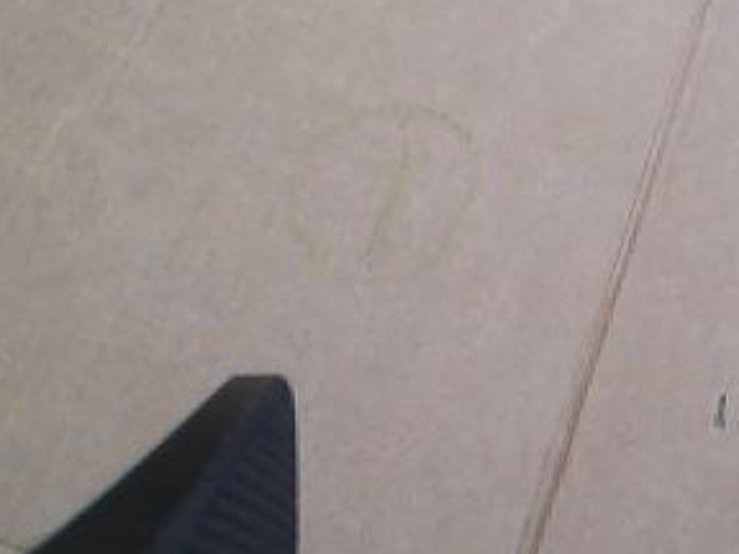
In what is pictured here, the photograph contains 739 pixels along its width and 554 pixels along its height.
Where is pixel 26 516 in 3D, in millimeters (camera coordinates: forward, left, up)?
(308, 76, -53)

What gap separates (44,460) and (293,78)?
4.61 inches

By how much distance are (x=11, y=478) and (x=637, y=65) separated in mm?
194

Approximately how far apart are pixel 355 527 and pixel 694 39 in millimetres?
166

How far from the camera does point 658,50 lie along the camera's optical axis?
0.35 m

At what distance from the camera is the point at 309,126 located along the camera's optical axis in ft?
1.14

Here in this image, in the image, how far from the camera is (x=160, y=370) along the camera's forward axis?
32.0 cm

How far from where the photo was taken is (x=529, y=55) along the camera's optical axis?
1.163 ft

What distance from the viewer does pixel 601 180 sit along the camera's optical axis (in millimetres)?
338

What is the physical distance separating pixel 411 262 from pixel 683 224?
0.07 m

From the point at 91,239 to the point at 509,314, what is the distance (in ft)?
0.35

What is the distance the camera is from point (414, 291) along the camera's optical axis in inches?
12.88

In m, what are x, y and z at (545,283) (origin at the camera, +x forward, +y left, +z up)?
(0.327, -0.045, -0.002)

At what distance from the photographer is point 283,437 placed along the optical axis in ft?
0.39

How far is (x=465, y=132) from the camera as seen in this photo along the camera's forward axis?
34.5 cm

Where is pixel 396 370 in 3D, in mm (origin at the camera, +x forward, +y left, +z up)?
(319, -7, -23)

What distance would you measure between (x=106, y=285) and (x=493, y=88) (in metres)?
0.12

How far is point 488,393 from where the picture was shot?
1.037 feet
